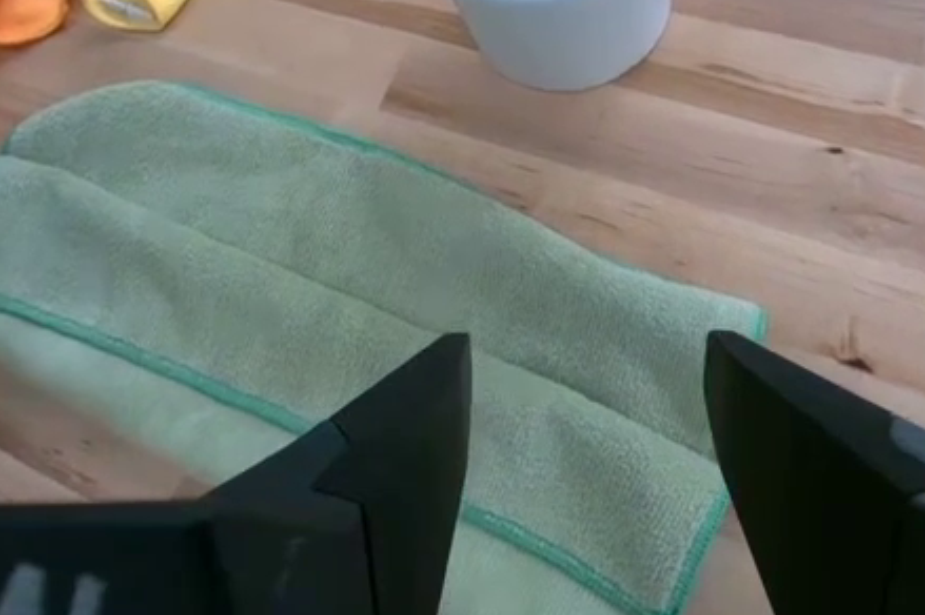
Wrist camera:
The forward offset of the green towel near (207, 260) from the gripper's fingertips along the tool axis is 0.220 metres.
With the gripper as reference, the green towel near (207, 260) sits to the left.
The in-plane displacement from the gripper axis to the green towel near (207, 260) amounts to 0.174 metres to the left and 0.071 metres down.
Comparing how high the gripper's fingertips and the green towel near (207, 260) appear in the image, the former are lower.
